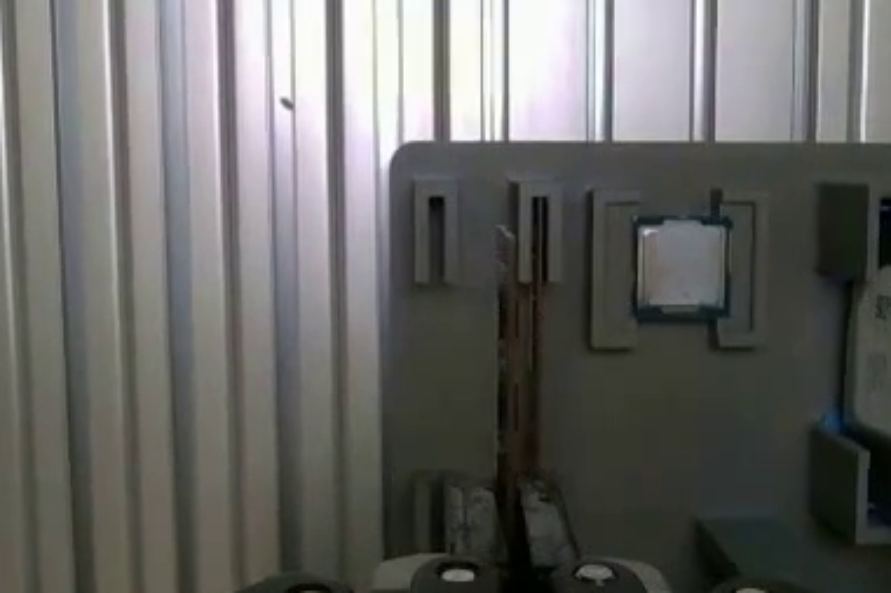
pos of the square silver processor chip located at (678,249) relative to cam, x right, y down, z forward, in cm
(8.6, -0.2, 33.1)

